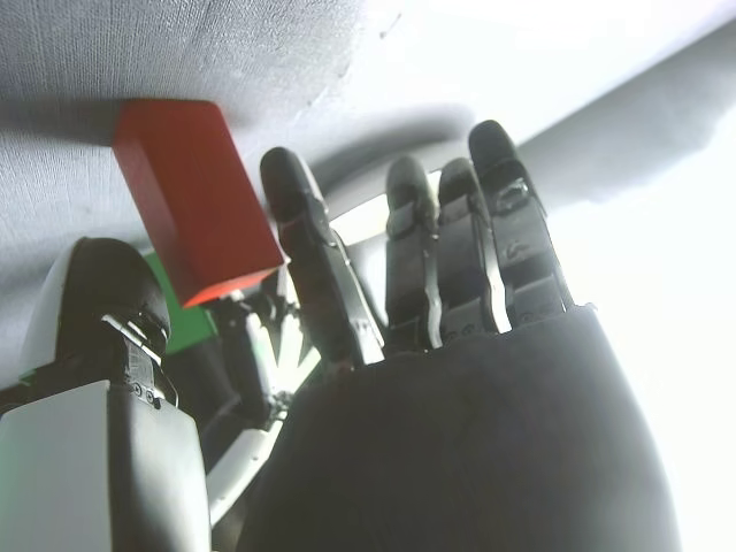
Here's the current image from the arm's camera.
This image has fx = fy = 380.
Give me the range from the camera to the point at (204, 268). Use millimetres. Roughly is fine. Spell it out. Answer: one hundred thirteen millimetres
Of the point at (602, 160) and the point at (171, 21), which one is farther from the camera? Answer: the point at (602, 160)
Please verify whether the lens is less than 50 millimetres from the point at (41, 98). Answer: no
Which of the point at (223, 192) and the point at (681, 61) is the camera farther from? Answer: the point at (681, 61)
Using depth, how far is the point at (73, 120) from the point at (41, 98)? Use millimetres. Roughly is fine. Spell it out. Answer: thirteen millimetres
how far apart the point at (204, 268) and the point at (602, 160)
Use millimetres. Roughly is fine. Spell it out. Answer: four hundred seventy-eight millimetres
